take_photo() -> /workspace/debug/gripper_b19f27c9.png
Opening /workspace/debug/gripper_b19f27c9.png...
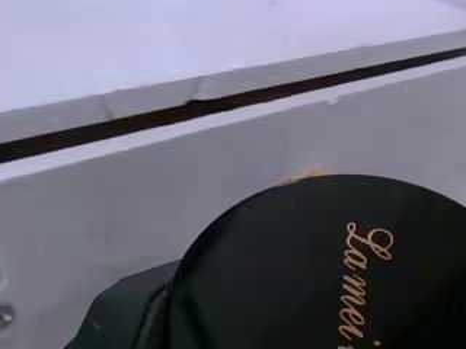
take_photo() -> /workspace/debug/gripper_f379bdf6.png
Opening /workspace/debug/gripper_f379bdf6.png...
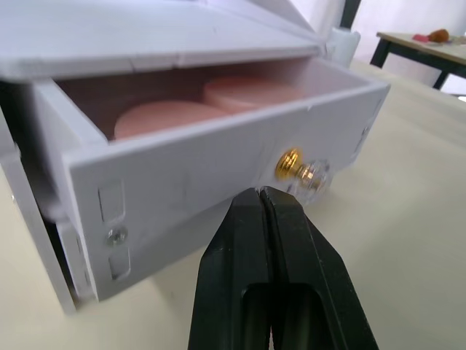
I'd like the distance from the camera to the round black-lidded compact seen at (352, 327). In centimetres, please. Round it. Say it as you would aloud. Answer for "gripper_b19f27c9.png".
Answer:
seven centimetres
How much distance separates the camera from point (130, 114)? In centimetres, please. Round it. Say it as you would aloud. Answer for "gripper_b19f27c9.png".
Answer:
eleven centimetres
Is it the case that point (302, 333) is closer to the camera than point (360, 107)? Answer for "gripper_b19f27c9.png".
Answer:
yes
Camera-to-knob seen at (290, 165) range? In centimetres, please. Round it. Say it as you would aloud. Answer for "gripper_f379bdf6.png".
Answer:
ten centimetres
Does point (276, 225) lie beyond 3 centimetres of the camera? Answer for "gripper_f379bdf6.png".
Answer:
yes
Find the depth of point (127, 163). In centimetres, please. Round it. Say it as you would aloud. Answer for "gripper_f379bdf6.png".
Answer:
six centimetres
